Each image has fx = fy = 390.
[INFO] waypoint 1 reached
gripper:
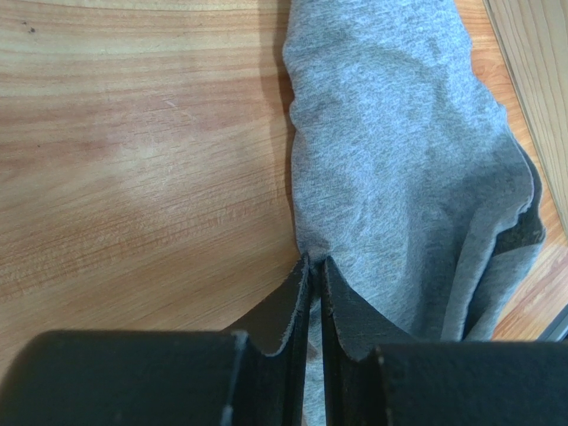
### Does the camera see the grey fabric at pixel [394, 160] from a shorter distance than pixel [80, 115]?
no

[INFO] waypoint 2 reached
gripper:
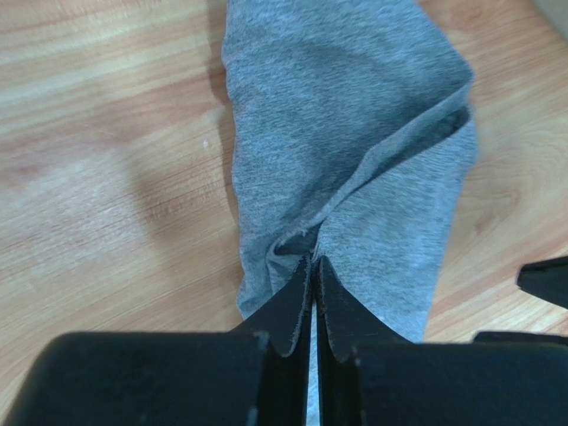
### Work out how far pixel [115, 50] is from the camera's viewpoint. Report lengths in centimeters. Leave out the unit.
13.4

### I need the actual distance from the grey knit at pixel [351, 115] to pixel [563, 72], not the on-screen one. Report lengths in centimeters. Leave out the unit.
13.1

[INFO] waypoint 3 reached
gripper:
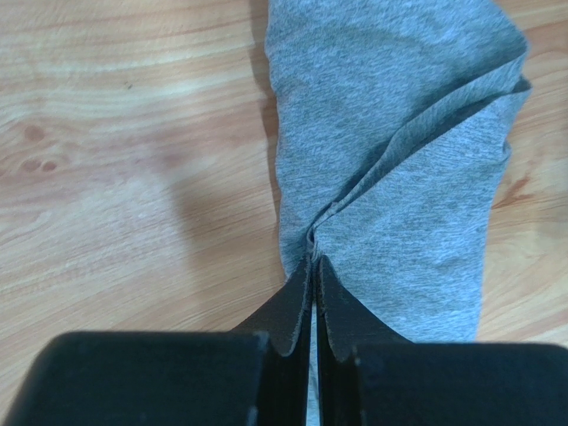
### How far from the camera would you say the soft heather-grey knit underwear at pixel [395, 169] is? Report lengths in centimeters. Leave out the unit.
14.2

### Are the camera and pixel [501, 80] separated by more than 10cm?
yes

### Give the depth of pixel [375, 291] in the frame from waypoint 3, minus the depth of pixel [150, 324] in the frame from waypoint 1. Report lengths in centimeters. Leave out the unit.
3.5

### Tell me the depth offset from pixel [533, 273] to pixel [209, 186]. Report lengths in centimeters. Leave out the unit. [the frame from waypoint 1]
-18.8

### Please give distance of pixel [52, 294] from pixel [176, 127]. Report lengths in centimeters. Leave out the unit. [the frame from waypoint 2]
7.5

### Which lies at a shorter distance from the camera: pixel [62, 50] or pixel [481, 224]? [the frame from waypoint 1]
pixel [62, 50]

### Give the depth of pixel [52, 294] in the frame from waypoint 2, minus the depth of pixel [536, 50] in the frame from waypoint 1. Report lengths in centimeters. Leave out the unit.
-4.8

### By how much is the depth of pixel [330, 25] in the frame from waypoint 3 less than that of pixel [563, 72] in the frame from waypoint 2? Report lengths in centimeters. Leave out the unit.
5.4

